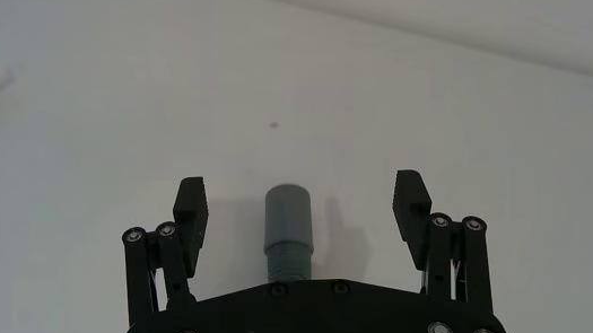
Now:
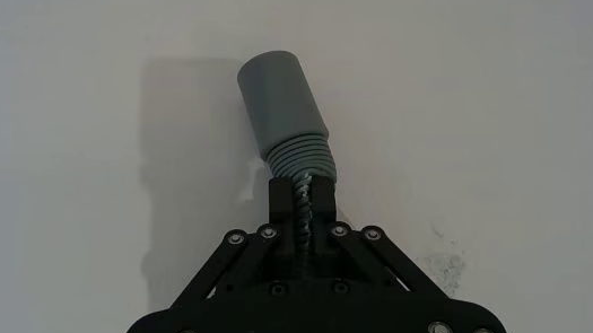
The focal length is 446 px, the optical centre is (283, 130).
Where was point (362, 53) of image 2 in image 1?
[361, 188]
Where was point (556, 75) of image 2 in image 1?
[513, 209]
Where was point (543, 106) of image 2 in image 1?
[503, 234]
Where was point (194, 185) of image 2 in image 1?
[233, 279]
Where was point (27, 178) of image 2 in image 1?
[118, 267]
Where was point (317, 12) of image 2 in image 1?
[330, 158]
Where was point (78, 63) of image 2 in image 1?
[160, 188]
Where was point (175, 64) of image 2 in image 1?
[226, 192]
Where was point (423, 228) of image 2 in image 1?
hidden
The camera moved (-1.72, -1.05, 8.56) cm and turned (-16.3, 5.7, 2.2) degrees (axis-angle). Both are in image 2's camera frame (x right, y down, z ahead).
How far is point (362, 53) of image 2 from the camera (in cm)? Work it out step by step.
Same point in image 1: (361, 188)
Lens distortion: small
With the camera's turn undone = (361, 188) rotated by (16.3, -5.7, -2.2) degrees = (316, 58)
Disparity in x = 316 - 362 = -46 px
Pixels from centre = 316 - 283 = 33 px
Depth = (focal length × move right - pixels from centre × move ahead) / disparity = (446 × (-1.72) - 33 × 8.56) / (-46) = (-767.12 - 282.48) / (-46) = -1049.6 / (-46) = 22.8 cm
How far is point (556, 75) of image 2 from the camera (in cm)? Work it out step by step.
Same point in image 1: (513, 209)
Lens distortion: small
With the camera's turn undone = (513, 209) rotated by (16.3, -5.7, -2.2) degrees = (458, 73)
Disparity in x = 458 - 556 = -98 px
Pixels from centre = 458 - 283 = 175 px
Depth = (focal length × move right - pixels from centre × move ahead) / disparity = (446 × (-1.72) - 175 × 8.56) / (-98) = (-767.12 - 1498) / (-98) = -2265.12 / (-98) = 23.1 cm
